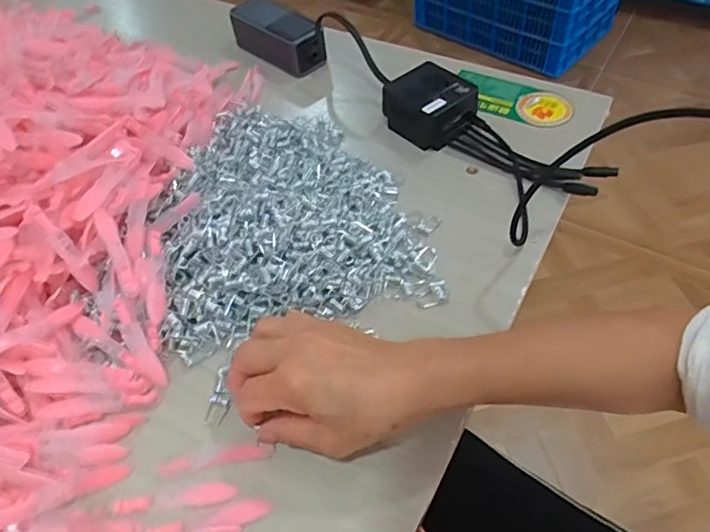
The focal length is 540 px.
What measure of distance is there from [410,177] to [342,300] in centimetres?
16.4

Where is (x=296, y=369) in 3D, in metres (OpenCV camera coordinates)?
(-0.034, 0.061, 0.326)

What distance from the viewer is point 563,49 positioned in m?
1.807

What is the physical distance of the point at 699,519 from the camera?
99.7 cm

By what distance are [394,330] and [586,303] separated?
100.6cm

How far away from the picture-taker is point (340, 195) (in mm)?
508

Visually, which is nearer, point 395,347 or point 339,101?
point 395,347

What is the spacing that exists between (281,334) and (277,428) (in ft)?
0.211

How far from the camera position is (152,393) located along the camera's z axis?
413mm

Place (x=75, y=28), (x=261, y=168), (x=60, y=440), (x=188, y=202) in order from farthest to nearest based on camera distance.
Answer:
(x=75, y=28) → (x=261, y=168) → (x=188, y=202) → (x=60, y=440)

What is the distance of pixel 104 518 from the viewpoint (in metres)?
0.357

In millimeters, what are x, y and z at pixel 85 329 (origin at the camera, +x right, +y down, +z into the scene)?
(-208, 49, 432)

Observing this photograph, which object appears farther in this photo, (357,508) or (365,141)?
(365,141)

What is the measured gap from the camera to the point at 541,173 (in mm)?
511

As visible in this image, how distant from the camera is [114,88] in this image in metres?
0.515

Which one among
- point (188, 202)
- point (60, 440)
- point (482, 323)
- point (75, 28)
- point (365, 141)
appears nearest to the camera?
point (60, 440)

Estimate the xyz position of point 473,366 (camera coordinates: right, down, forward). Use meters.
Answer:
(0.074, 0.062, 0.335)

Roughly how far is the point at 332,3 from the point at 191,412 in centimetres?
208.4

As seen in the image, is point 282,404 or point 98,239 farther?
point 98,239

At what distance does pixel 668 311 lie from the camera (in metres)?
1.272

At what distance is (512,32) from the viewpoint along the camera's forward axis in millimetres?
1781

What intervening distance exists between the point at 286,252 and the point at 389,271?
8.7 cm

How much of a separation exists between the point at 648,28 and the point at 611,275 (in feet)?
3.686
